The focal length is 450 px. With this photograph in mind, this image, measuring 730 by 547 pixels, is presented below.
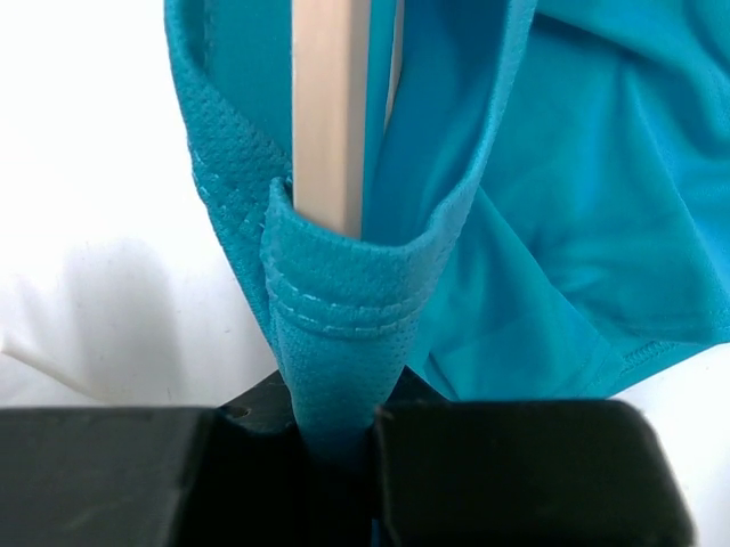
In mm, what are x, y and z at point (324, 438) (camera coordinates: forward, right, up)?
(73, -7, -26)

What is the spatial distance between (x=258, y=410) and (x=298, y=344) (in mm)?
16

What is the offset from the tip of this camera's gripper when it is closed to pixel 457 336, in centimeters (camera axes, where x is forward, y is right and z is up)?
(9.3, 5.5, -1.5)

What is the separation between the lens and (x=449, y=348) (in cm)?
24.5

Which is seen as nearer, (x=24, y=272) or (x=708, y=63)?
(x=708, y=63)

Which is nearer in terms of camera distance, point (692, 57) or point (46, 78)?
point (692, 57)

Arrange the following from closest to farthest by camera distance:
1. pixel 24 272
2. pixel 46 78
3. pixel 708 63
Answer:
pixel 708 63 → pixel 46 78 → pixel 24 272

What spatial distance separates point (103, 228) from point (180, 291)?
0.247 feet

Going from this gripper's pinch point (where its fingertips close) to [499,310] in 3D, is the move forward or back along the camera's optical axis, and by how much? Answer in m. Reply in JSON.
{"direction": "forward", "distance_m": 0.084}

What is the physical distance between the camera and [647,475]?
1.22 inches

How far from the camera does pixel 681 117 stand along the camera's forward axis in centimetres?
20.8

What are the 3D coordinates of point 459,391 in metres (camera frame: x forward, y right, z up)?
(0.245, 0.050, -0.061)

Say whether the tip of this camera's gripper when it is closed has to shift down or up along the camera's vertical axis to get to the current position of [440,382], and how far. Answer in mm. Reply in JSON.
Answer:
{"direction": "down", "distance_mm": 40}

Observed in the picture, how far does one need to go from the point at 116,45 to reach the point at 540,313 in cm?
30.7

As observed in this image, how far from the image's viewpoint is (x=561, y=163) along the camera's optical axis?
0.228 m

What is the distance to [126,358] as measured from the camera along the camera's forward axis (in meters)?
0.346

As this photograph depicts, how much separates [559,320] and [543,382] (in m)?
0.032

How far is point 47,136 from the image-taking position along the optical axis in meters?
0.316

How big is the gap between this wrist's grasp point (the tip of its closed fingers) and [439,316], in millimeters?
101

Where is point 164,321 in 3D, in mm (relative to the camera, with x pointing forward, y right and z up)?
(327, -150, -31)

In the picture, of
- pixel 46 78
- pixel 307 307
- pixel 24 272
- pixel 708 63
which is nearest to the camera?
pixel 307 307

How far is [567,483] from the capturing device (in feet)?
0.099

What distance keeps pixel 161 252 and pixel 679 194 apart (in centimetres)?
31.2

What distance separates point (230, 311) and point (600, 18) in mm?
268

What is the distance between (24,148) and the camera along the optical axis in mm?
324

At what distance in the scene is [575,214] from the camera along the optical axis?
0.232 meters

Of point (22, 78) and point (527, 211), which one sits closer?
point (527, 211)
